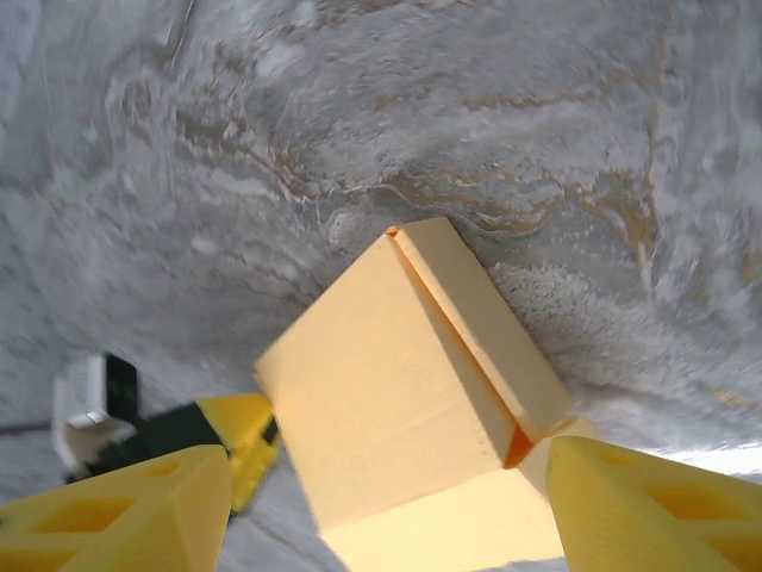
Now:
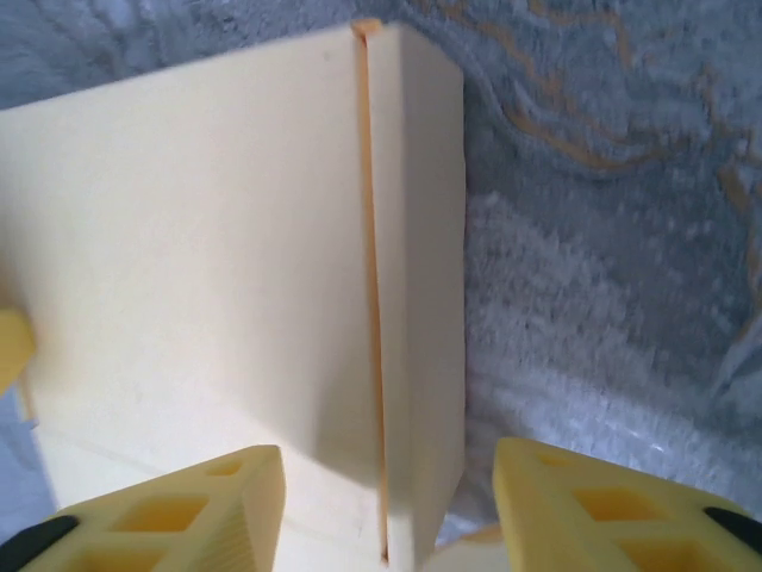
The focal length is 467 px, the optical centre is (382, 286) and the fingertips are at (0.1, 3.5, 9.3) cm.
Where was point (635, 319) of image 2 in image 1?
[593, 285]
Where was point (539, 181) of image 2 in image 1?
[512, 247]
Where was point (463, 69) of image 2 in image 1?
[450, 219]
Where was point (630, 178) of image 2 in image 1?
[547, 225]
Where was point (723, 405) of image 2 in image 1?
[660, 303]
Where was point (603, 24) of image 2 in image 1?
[495, 173]
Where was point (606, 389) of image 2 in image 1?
[606, 326]
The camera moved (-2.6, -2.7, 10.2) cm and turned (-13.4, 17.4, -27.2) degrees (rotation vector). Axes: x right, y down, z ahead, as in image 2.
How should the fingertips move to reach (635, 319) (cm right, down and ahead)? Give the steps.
Match in image 1: (593, 285)
Lens distortion: small
Without the rotation = (593, 285) rotated by (13.4, -17.4, 27.2) degrees = (448, 240)
Parallax in x = 448 - 635 = -187 px
Pixels from centre = 448 - 382 = 66 px
Depth = (focal length * move right - pixels from centre * move ahead) / parallax = (467 * (-2.6) - 66 * 10.2) / (-187) = (-1214.2 - 673.2) / (-187) = -1887.4 / (-187) = 10.1 cm
Right of the camera = (x - centre x) * depth / focal length = (635 - 382) * 10.1 / 467 = 5.5 cm
Down from the camera = (y - centre y) * depth / focal length = (319 - 286) * 10.1 / 467 = 0.7 cm
Offset = (right, down, depth) - fingertips = (5.5, 0.7, 10.1) - (0.1, 3.5, 9.3) = (5.4, -2.8, 0.8) cm
If I closed now, would that point be between the fingertips? no
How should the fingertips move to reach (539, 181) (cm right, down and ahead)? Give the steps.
Match in image 1: (512, 247)
Lens distortion: small
Without the rotation = (512, 247) rotated by (13.4, -17.4, 27.2) degrees = (402, 172)
Parallax in x = 402 - 539 = -137 px
Pixels from centre = 402 - 382 = 20 px
Depth = (focal length * move right - pixels from centre * move ahead) / parallax = (467 * (-2.6) - 20 * 10.2) / (-137) = (-1214.2 - 204) / (-137) = -1418.2 / (-137) = 10.4 cm
Right of the camera = (x - centre x) * depth / focal length = (539 - 382) * 10.4 / 467 = 3.5 cm
Down from the camera = (y - centre y) * depth / focal length = (181 - 286) * 10.4 / 467 = -2.3 cm
Offset = (right, down, depth) - fingertips = (3.5, -2.3, 10.4) - (0.1, 3.5, 9.3) = (3.4, -5.8, 1.1) cm
If I closed now, would that point be between the fingertips? no
